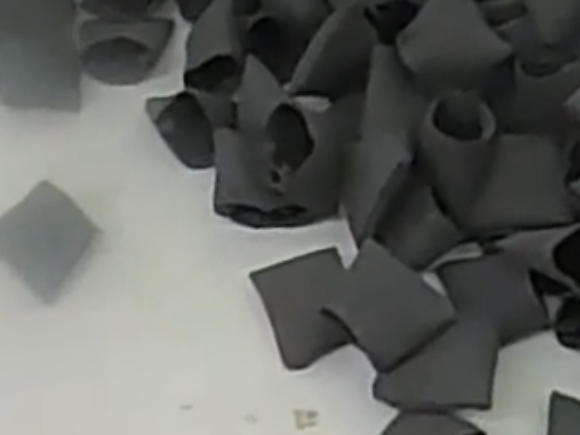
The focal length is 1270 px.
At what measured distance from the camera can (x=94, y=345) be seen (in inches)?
18.95

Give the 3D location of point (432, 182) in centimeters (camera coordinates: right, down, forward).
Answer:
(5.4, -1.3, 48.8)

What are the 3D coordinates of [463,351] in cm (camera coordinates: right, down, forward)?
(6.1, 4.8, 45.4)

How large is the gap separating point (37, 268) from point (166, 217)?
0.181ft

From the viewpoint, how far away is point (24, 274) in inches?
19.68

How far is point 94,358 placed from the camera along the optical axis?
0.478 m

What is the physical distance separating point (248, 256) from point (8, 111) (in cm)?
13.6

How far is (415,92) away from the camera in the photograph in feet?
1.681

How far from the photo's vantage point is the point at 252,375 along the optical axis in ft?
1.548

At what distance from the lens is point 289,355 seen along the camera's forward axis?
1.561 ft

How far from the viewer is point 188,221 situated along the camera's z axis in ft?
1.664

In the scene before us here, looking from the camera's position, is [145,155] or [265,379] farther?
[145,155]

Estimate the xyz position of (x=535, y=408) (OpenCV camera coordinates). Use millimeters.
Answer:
(88, 69, 465)

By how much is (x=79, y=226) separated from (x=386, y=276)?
0.416ft

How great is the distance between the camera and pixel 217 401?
465mm

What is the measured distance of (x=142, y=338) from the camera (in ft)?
1.578

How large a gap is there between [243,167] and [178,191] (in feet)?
0.094

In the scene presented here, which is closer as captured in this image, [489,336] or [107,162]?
[489,336]

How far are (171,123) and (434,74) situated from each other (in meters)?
0.110

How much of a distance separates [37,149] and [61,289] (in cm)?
7.5
